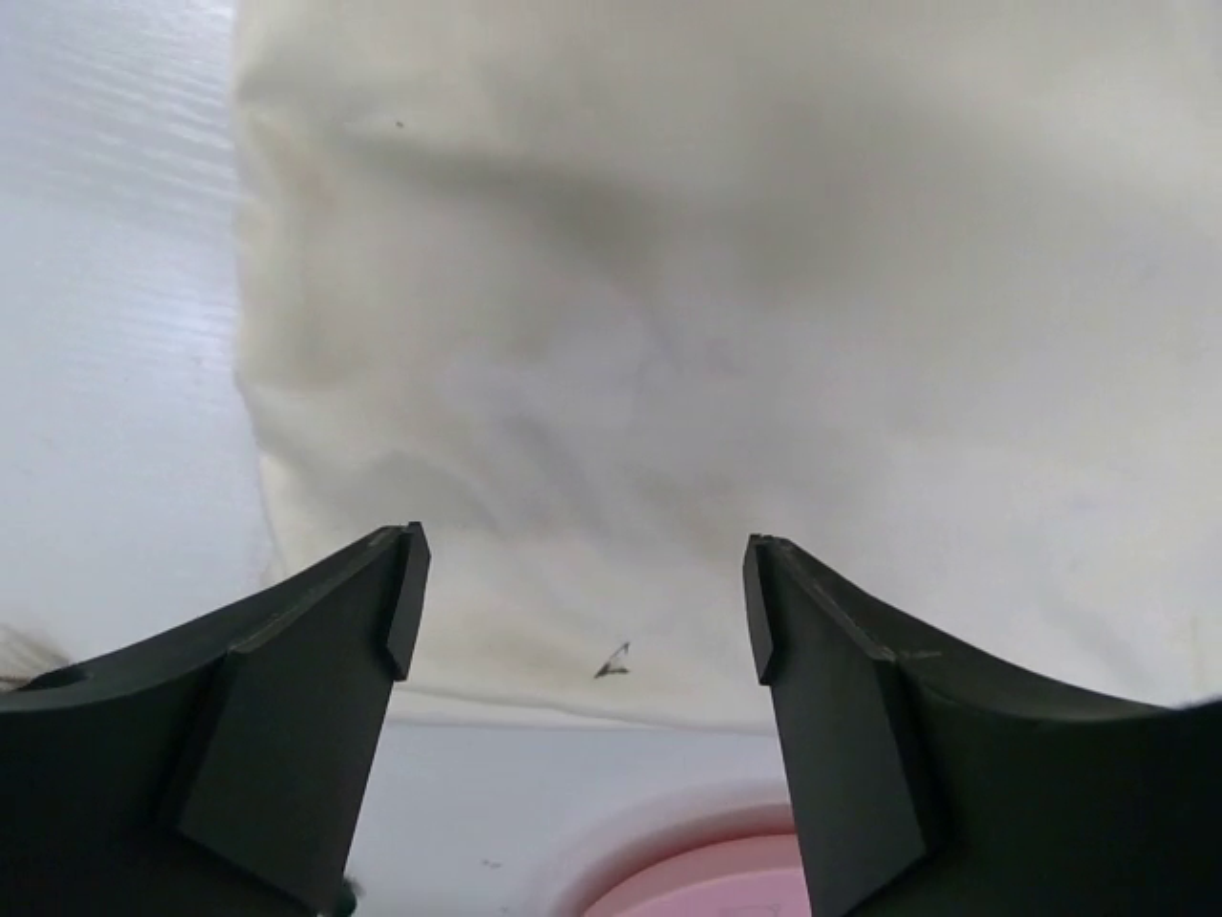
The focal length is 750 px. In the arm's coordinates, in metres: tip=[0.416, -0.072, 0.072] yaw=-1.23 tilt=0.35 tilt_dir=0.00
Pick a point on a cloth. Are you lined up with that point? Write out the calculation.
Cloth: at (625, 287)
Going straight down, the gripper lands at: (562, 412)
Error right in the picture ~ 0.016 m
Error up in the picture ~ 0.034 m
Picture right, in the arm's axes = (cos(yaw), sin(yaw)) = (cos(-1.23), sin(-1.23)) = (0.334, -0.942)
Picture up, in the arm's axes = (-sin(yaw), cos(yaw)) = (0.942, 0.334)
Move = error right * picture right + error up * picture up = 0.016 * (0.334, -0.942) + 0.034 * (0.942, 0.334) = (0.037, -0.004) m
Goal = tip + move = (0.416, -0.072) + (0.037, -0.004) = (0.453, -0.076) m
Length of the move = sqrt(0.037**2 + (-0.004)**2) = 0.037 m
Lined up (within 0.02 m)? 0.037 >= 0.02, so no
